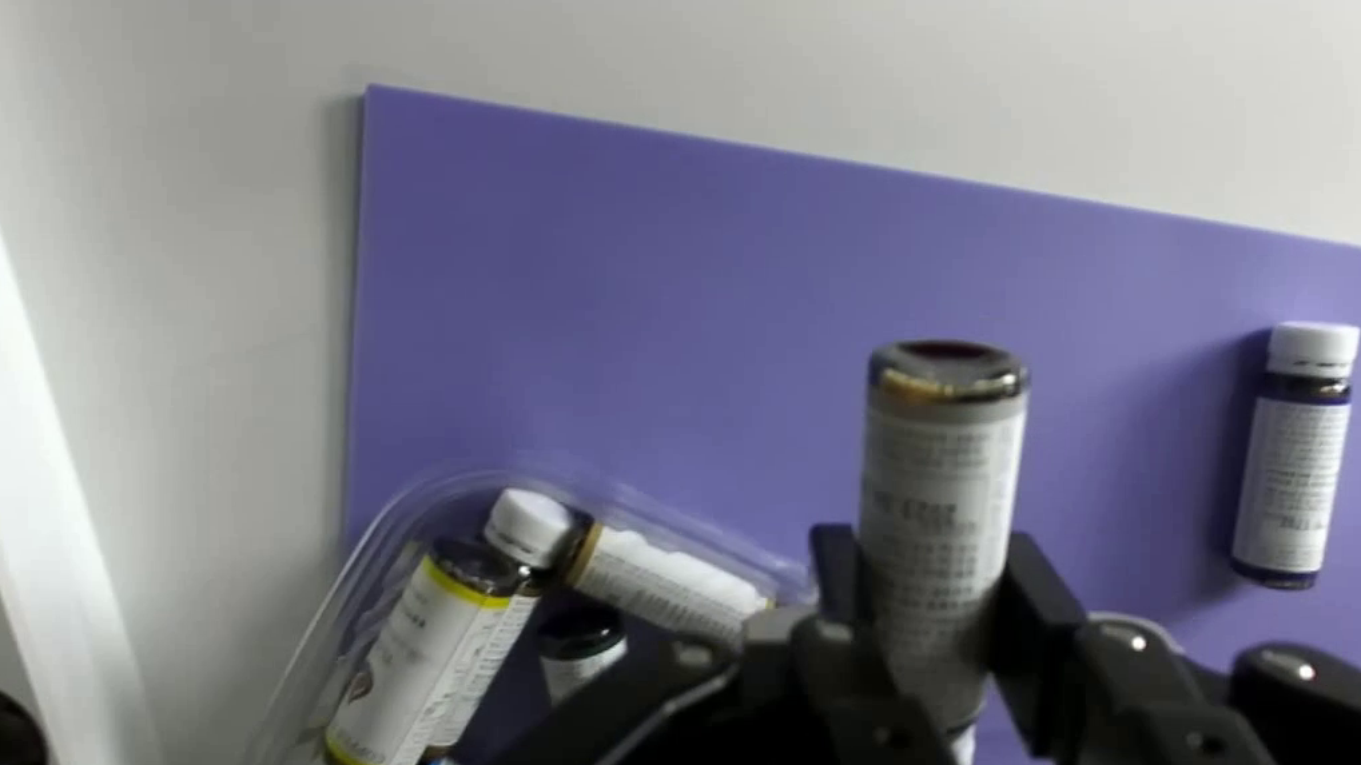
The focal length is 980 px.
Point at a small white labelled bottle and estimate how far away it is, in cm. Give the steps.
Pixel: (1298, 431)
Edges: (1273, 586), (1317, 323)
Size in pixels = √((1317 - 1273)² + (586 - 323)²) = 267 px
True size ≈ 7.7 cm
Depth = focal length · true size / size in pixels = 980 · 7.7 / 267 = 28.3 cm
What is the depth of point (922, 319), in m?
0.279
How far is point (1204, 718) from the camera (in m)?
0.102
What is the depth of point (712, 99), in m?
0.257
